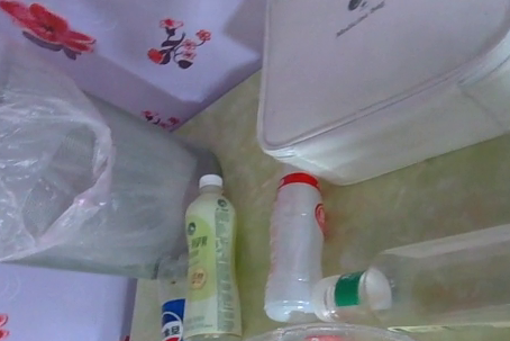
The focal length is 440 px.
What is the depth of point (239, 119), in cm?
63.5
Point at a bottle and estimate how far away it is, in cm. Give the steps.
Position in the image: (212, 317)
Endpoints: (189, 262), (234, 262)
Apparent size = 234 - 189 = 45 px
Actual size ~ 5.2 cm
Distance = focal length * actual size / apparent size = 440 * 5.2 / 45 = 50.8 cm
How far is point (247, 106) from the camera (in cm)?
62.7
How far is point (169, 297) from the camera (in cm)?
54.4
